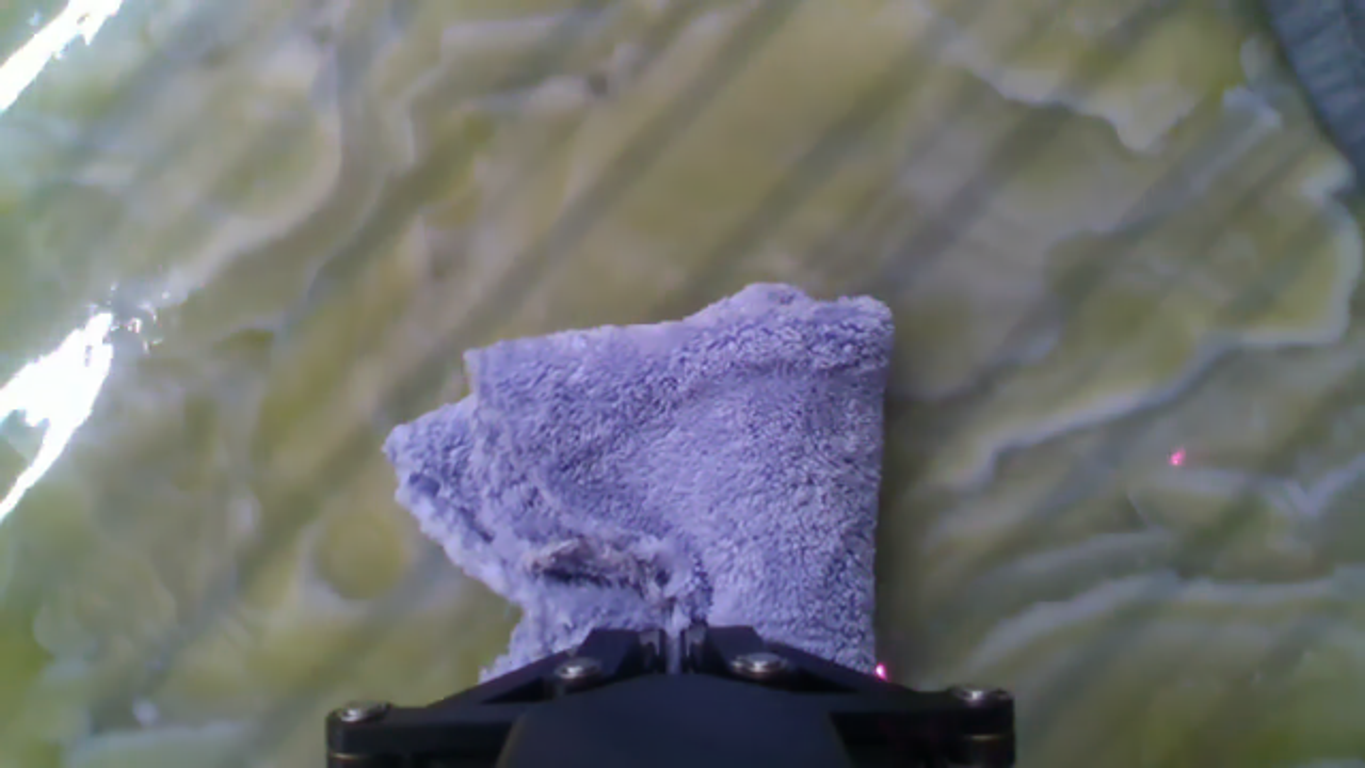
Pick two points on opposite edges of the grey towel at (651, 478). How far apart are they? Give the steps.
Physical size ≈ 11.7 cm
Endpoints: (400, 483), (880, 475)
Size in pixels = √((880 − 400)² + (483 − 475)²) = 480 px
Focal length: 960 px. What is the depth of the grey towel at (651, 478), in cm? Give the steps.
Distance = focal length × physical size ÷ size in pixels = 960 × 11.7 ÷ 480 = 23.4 cm
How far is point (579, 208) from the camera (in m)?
0.285
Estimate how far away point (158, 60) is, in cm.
28.5
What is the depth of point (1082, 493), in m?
0.285
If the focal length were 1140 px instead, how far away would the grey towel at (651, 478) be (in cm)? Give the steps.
Distance = focal length × physical size ÷ size in pixels = 1140 × 11.7 ÷ 480 = 27.8 cm
